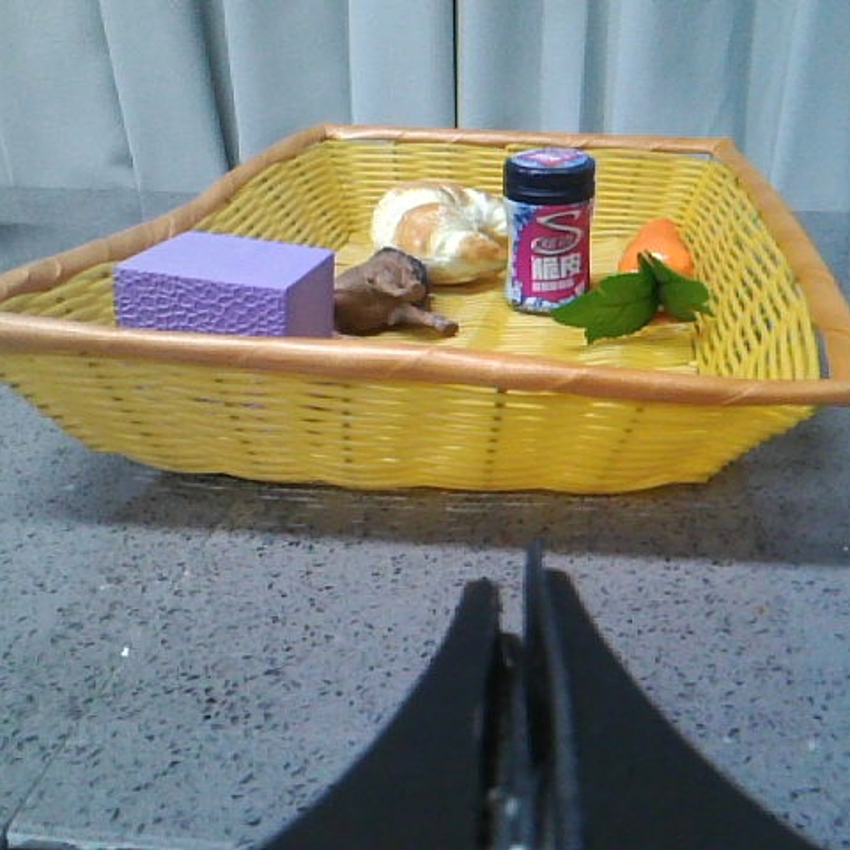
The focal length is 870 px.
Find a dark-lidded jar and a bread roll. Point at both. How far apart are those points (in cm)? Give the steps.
Dark-lidded jar: at (551, 206), depth ≈ 44.1 cm
Bread roll: at (440, 232), depth ≈ 48.0 cm
Offset in the image plane ≈ 5.9 cm
Depth offset = 48.0 - 44.1 = 3.9 cm
Total distance = √(offset in the image plane² + depth offset²) = √(5.9² + 3.9²) = 7.1 cm
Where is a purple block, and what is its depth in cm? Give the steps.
Pixel: (227, 282)
Opposite edges: (113, 277), (333, 289)
Apparent size = √((333 - 113)² + (289 - 277)²) = 220 px
Actual size ≈ 7.7 cm
Depth = focal length · actual size / apparent size = 870 · 7.7 / 220 = 30.4 cm
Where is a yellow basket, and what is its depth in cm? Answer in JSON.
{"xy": [404, 415], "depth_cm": 26.1}
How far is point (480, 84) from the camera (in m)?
0.716
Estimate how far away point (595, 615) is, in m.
0.255
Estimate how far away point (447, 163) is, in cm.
57.9
